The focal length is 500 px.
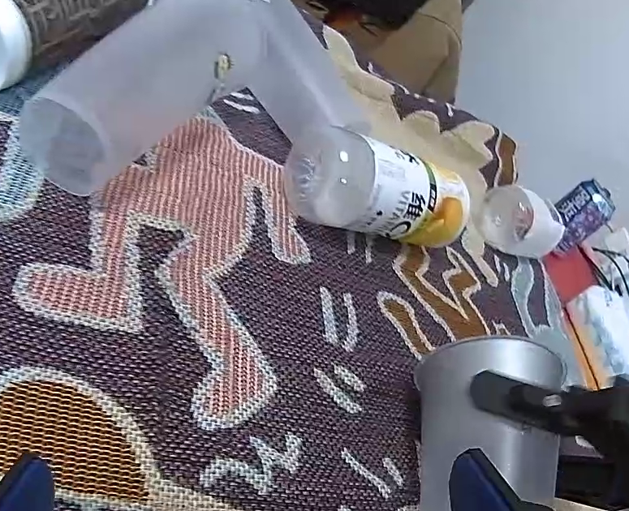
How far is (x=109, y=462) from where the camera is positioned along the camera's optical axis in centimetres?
15.8

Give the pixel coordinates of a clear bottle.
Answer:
(526, 220)

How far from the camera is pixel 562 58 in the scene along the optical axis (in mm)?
1287

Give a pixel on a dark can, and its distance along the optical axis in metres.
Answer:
[54, 8], 0.217 metres

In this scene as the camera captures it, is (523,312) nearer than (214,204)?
No

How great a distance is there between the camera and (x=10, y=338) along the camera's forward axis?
163mm

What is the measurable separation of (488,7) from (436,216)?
1.655 metres

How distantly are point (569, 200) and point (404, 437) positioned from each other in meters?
0.499

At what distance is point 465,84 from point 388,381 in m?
1.597

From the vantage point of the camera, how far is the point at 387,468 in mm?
238

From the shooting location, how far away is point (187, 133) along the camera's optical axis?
0.992 feet

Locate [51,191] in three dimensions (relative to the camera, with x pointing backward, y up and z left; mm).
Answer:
(-217, 34, 125)

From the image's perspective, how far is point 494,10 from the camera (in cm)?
157.6

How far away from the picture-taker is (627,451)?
0.577 feet

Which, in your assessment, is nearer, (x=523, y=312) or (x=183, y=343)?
(x=183, y=343)

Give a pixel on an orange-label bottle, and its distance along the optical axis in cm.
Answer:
[380,186], 29.6 cm

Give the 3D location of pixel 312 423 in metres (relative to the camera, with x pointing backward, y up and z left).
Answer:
(-0.228, -0.079, 0.000)

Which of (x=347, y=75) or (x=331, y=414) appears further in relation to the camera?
(x=347, y=75)

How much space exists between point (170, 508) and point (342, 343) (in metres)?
0.137

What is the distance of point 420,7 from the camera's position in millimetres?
878
